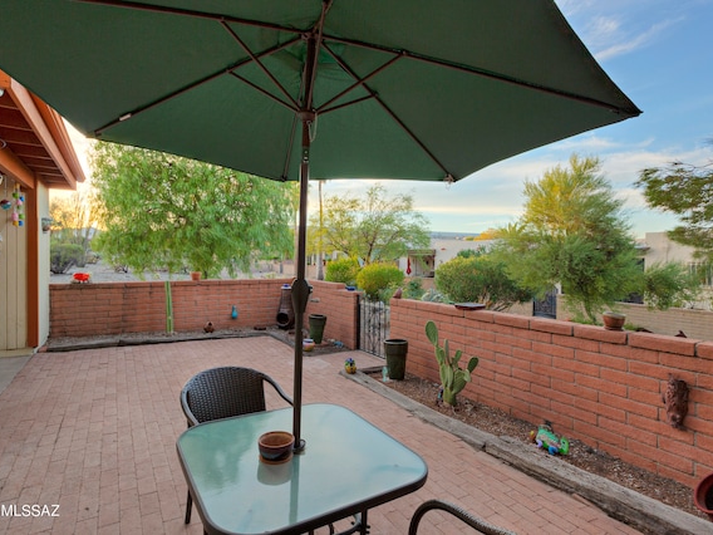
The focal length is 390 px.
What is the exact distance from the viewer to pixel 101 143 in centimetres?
902

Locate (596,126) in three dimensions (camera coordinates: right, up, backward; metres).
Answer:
(1.07, 0.63, -1.76)

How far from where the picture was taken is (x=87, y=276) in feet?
21.4

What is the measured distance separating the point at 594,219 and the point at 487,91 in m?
9.12

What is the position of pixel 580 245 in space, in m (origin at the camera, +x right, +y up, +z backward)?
(5.01, 0.49, -8.84)

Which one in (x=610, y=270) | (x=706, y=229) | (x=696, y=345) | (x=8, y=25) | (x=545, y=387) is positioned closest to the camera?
(x=8, y=25)

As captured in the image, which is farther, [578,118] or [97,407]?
[97,407]

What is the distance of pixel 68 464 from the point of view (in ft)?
8.66

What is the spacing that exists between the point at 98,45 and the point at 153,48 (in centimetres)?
19

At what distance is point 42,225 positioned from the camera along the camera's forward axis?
229 inches

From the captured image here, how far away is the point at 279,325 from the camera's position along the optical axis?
25.2 feet

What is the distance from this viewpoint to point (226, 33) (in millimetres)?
1579

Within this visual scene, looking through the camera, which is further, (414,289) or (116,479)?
(414,289)

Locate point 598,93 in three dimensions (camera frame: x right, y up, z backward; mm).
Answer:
(929, 669, -1520)

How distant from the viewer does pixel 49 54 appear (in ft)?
4.92

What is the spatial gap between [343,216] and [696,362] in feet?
49.2

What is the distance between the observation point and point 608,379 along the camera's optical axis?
2.80 m

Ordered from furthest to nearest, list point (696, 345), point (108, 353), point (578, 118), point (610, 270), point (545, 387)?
point (610, 270) > point (108, 353) > point (545, 387) > point (696, 345) > point (578, 118)

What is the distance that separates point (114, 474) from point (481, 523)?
2.47 m

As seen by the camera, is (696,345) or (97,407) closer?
(696,345)

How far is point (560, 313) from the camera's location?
11.9 meters

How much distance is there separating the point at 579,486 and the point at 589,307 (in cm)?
777

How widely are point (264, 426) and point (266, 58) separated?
65.0 inches
